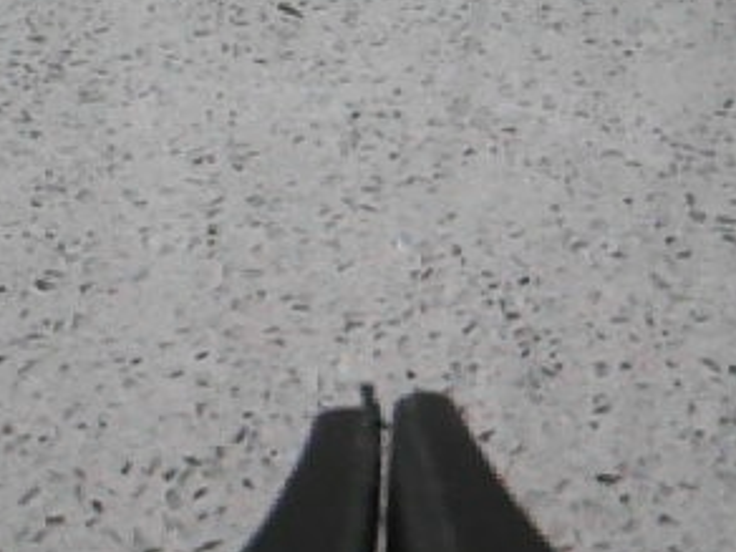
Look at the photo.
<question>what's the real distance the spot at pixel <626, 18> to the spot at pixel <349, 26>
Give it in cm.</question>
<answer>5.9</answer>
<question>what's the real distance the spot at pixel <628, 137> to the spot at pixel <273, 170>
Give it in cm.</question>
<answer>6.5</answer>
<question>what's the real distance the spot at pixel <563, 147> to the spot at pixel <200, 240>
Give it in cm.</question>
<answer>6.8</answer>
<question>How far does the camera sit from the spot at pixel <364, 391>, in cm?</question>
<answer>16.6</answer>
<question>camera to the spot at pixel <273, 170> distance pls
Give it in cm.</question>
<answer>21.4</answer>
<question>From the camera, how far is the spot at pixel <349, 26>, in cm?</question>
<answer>25.0</answer>
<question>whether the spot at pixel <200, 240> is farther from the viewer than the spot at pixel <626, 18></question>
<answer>No</answer>
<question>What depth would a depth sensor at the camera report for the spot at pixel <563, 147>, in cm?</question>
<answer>22.1</answer>
